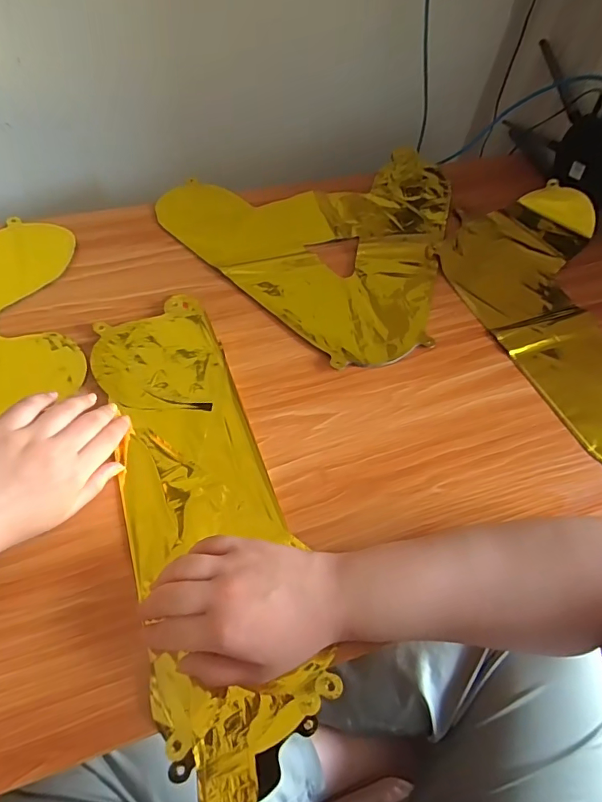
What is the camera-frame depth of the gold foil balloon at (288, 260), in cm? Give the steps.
Edge pixels: (155, 216), (448, 216)
Actual span across the view ≈ 38.0 cm
Apparent span = 448 - 155 = 293 px
Focal length ≈ 450 px
Distance from the camera = focal length · actual span / apparent span = 450 · 38.0 / 293 = 58.4 cm
